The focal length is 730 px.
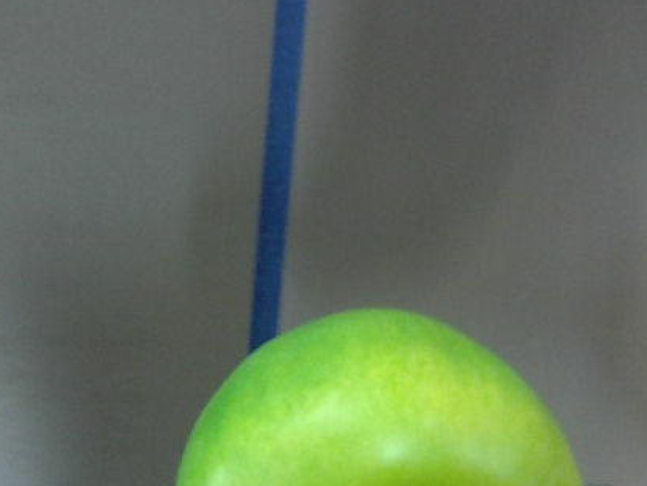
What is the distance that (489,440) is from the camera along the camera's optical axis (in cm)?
12.7

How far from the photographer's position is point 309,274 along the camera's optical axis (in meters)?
0.263

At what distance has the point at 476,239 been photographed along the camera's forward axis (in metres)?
0.275

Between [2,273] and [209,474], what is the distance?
0.141 meters

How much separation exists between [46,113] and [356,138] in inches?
4.02

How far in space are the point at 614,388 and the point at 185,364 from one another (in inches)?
6.93

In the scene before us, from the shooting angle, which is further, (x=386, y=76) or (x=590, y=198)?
(x=590, y=198)

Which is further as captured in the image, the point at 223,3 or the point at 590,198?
the point at 590,198

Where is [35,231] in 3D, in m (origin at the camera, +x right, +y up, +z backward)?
(-0.094, 0.004, -0.238)

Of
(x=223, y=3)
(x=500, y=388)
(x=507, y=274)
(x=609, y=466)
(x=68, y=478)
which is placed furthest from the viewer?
(x=609, y=466)

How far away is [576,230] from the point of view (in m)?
0.284

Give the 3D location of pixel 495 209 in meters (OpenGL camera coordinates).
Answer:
(0.064, 0.012, -0.274)

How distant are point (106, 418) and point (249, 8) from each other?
0.488ft

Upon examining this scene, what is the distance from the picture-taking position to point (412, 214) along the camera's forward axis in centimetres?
26.7

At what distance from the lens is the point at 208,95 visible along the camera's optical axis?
24.1cm

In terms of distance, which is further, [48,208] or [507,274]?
[507,274]

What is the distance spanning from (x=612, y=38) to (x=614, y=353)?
0.408ft

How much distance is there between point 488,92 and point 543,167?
0.119 ft

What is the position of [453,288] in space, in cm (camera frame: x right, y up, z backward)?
(4.9, -1.7, -27.7)

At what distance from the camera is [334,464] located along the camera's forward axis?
12.3cm

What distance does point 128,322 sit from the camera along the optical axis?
9.91 inches

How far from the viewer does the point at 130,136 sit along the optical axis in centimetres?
23.9

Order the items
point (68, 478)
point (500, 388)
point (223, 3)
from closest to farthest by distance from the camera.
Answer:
point (500, 388)
point (223, 3)
point (68, 478)
